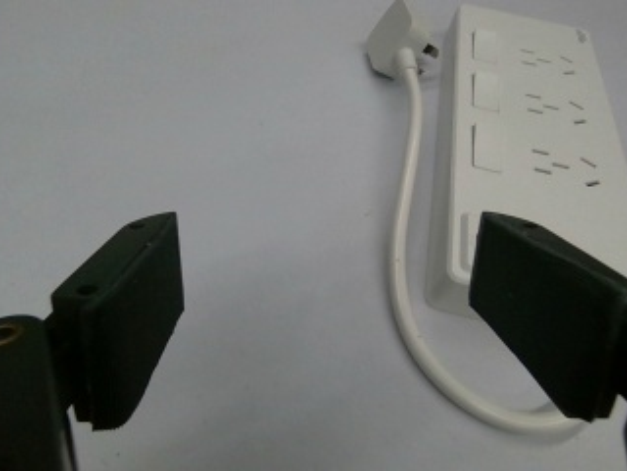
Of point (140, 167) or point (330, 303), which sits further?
point (140, 167)

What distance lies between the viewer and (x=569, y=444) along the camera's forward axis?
160mm

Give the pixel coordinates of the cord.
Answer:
[402, 295]

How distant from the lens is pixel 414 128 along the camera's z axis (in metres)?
0.22

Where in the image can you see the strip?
(531, 148)

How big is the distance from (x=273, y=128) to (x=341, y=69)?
7.1cm

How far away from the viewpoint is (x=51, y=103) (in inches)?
8.86

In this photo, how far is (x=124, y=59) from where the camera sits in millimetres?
251

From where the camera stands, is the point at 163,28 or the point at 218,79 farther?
the point at 163,28

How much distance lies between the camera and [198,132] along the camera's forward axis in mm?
226

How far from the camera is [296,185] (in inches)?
8.39

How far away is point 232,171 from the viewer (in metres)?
0.21

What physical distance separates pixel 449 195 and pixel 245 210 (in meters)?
0.09

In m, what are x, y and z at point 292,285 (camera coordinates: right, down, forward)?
(-0.009, 0.021, 0.182)

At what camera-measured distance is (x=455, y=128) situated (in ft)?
0.70

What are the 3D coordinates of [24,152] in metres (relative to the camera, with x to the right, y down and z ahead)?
(-0.143, -0.041, 0.205)

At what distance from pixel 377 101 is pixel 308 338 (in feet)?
0.51

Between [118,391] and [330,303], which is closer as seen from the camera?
[118,391]

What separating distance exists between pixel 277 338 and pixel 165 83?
16.6 centimetres
